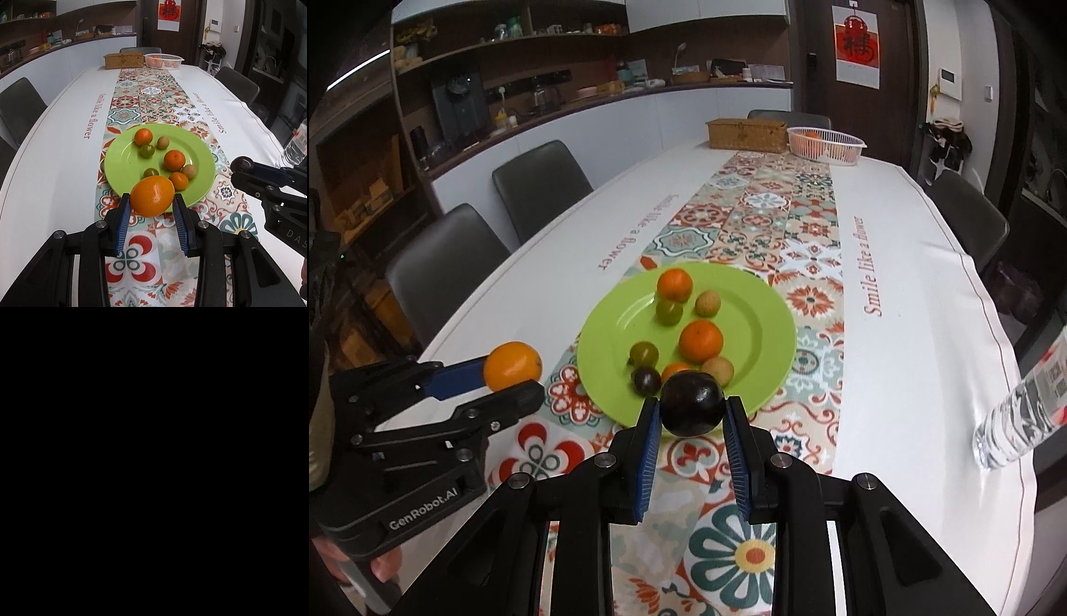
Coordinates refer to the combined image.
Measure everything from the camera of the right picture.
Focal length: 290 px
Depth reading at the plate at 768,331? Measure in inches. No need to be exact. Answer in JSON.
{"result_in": 11}
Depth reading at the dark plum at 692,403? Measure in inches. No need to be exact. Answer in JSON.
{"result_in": 4}
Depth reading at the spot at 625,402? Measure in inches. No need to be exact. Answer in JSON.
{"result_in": 10}
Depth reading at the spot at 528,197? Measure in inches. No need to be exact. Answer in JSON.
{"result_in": 35}
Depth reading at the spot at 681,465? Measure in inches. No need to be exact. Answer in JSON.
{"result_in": 9}
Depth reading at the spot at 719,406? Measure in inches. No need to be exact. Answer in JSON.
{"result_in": 5}
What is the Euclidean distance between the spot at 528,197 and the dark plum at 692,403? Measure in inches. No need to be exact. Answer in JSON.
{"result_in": 43}
